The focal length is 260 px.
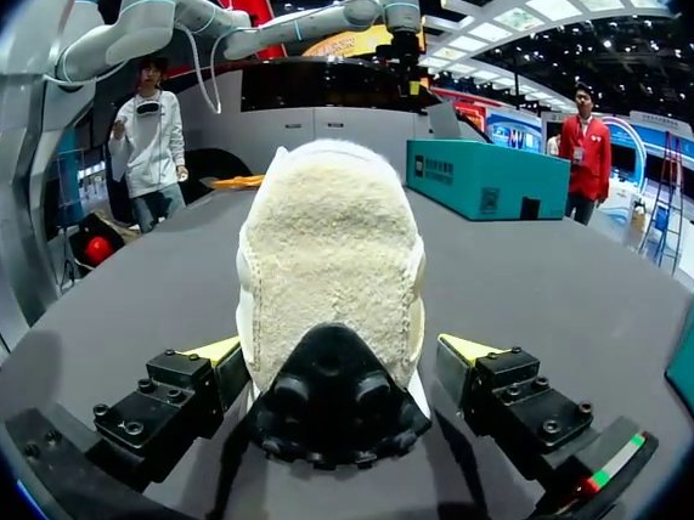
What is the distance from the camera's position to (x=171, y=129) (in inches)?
50.33

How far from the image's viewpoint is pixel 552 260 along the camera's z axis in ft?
0.88

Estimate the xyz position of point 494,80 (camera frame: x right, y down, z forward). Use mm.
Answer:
(3345, -3951, 4019)

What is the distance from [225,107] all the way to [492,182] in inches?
105.12

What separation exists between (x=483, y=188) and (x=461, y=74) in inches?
222.50

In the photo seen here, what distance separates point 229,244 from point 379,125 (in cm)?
246.5

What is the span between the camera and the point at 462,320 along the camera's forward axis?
182 millimetres

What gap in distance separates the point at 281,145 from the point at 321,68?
91.4 centimetres

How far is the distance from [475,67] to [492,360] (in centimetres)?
630.7

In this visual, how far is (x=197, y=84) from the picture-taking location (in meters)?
1.92

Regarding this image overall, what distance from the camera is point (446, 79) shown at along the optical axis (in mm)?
4045

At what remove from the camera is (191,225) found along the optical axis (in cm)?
41.5

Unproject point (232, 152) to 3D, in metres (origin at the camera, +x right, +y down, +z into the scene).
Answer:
(-1.157, -1.084, 2.266)

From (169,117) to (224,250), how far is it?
5.469ft

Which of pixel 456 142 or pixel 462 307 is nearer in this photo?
pixel 462 307

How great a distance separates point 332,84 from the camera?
7.012 ft

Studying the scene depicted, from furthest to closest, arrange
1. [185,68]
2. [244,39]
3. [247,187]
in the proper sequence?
[185,68] > [247,187] > [244,39]

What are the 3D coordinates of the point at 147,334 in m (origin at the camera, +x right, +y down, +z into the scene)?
(-0.160, 0.063, 0.156)

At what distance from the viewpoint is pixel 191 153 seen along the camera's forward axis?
2190 millimetres

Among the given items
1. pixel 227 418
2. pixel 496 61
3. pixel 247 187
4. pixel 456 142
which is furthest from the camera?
pixel 496 61

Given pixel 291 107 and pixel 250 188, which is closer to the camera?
pixel 250 188

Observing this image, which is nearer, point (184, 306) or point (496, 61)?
point (184, 306)

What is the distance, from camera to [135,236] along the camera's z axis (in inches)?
53.63
